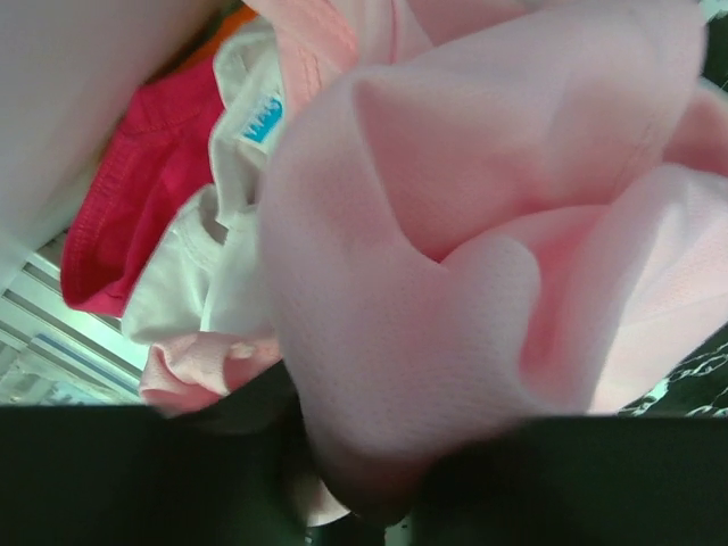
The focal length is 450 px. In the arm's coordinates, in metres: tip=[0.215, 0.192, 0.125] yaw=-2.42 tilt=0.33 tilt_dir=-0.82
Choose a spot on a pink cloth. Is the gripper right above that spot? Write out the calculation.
Pink cloth: at (193, 370)
Going straight down, the gripper lands at: (364, 208)
Error right in the image ≈ -0.056 m
Error up in the image ≈ -0.012 m
Image right, in the arm's axes = (cos(yaw), sin(yaw)) = (cos(-2.42), sin(-2.42)) = (-0.751, -0.661)
Image up, in the arm's axes = (-sin(yaw), cos(yaw)) = (0.661, -0.751)
Move = error right * image right + error up * image up = -0.056 * (-0.751, -0.661) + (-0.012) * (0.661, -0.751) = (0.034, 0.046) m
New position = tip + move = (0.215, 0.192) + (0.034, 0.046) = (0.249, 0.238) m
Distance to move = sqrt(0.034^2 + 0.046^2) = 0.057 m
Lined up (within 0.02 m)? 0.057 >= 0.02, so no
